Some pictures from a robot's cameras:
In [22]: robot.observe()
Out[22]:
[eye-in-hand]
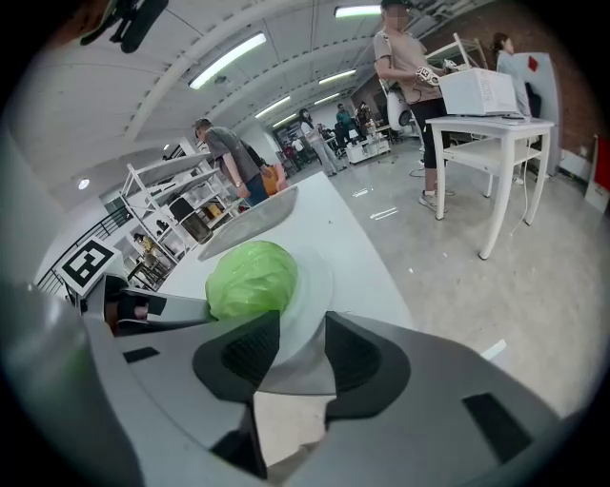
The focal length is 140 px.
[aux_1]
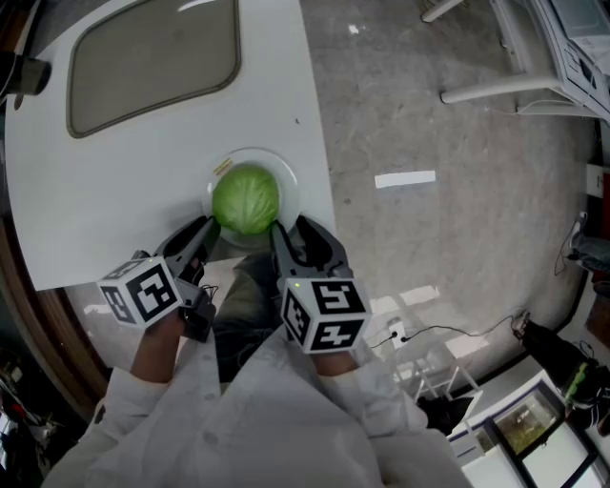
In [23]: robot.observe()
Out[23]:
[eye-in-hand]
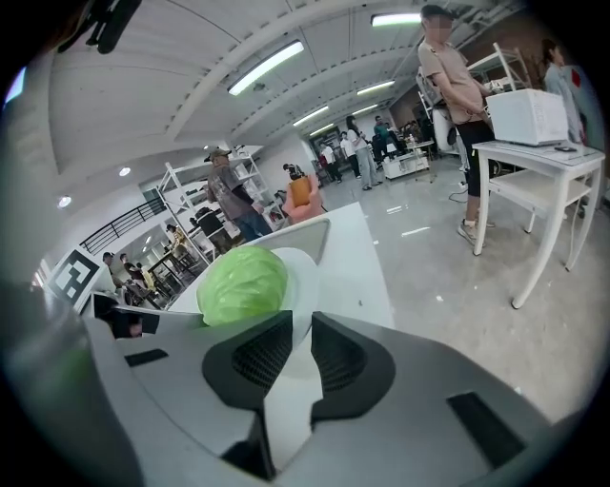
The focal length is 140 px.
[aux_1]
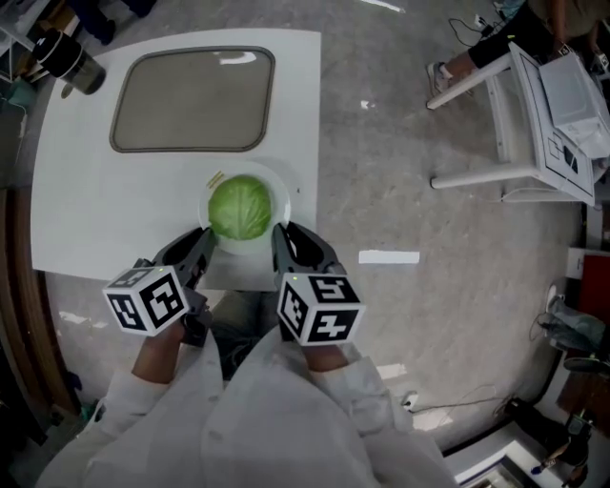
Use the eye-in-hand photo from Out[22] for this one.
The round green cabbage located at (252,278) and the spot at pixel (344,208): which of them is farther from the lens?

spot at pixel (344,208)

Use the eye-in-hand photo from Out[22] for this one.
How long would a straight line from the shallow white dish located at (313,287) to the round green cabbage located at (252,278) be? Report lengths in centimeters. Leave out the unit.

6.0

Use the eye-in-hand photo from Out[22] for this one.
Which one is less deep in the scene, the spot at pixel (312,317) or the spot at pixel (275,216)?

spot at pixel (312,317)

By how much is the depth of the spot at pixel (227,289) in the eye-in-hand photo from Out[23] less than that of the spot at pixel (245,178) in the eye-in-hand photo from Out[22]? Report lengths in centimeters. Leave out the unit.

113.1

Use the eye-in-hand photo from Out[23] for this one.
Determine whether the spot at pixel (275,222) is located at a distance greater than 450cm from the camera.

No.

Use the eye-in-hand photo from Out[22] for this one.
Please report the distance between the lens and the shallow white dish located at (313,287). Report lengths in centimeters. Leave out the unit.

13.6

